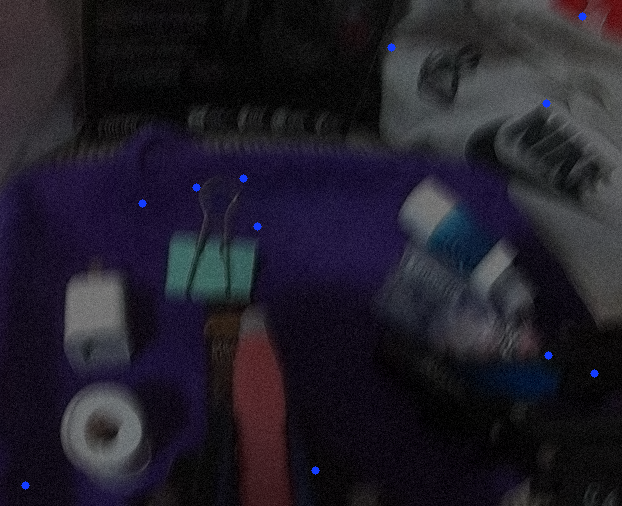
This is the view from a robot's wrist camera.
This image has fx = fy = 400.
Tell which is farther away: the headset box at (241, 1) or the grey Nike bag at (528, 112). Of the headset box at (241, 1) and the grey Nike bag at (528, 112), the more distant from the viewpoint is the grey Nike bag.
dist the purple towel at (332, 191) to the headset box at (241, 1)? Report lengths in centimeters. The vector from the purple towel at (332, 191) to the headset box at (241, 1) has a length of 14.0 cm.
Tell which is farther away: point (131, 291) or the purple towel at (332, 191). Between the purple towel at (332, 191) and point (131, 291), the one that lies farther from the camera is the purple towel at (332, 191).
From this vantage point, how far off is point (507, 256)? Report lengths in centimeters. The range from the camera to point (507, 256) is 22.4 cm.
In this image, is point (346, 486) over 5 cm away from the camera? Yes
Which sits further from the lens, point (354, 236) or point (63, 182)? Ranking point (63, 182) and point (354, 236) by depth, the farther comes out as point (354, 236).
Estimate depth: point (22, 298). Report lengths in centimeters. Point (22, 298) is at a depth of 13.8 cm.
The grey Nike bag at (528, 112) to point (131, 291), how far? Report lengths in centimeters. The straight-line distance between the grey Nike bag at (528, 112) and point (131, 291) is 30.6 cm.
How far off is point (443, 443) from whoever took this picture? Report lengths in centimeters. Seen from the camera, point (443, 443) lies at a depth of 16.9 cm.
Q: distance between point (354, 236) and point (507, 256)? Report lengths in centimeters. The distance from point (354, 236) to point (507, 256) is 9.6 cm.
